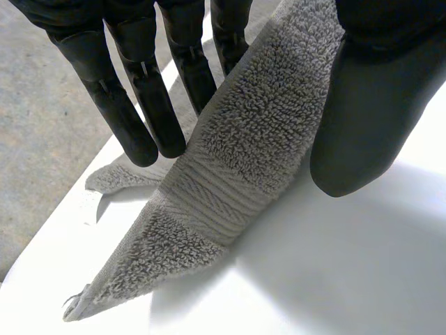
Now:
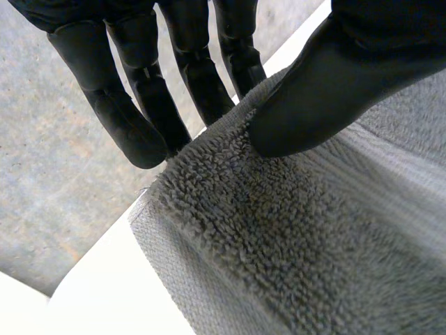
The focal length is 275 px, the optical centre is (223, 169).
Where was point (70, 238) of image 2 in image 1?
[13, 225]
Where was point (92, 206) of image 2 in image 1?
[31, 193]
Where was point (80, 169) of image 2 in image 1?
[11, 158]
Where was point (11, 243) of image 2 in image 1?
out of view
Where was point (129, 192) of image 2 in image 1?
[69, 174]
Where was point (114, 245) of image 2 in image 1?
[56, 225]
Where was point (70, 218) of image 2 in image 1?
[10, 207]
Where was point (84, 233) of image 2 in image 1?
[28, 219]
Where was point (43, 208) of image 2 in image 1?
out of view
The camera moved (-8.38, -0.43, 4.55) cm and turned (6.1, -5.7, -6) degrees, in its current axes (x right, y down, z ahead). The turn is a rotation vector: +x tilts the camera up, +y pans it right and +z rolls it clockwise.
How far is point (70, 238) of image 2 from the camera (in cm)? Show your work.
Match in image 1: (13, 225)
Lens distortion: small
Without the rotation = (13, 225) rotated by (-6.1, 5.7, 6) degrees = (43, 231)
Parallax in x = 43 − 70 = -27 px
Pixels from centre = 43 − 223 = -180 px
Depth = (focal length × move right − pixels from centre × move ahead) ÷ parallax = (275 × (-8.38) − (-180) × 4.55) ÷ (-27) = (-2304.5 − (-819)) ÷ (-27) = -1485.5 ÷ (-27) = 55.0 cm
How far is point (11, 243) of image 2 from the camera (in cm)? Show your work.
Match in image 1: out of view, so can't triangulate
Depth ≈ 50.3 cm
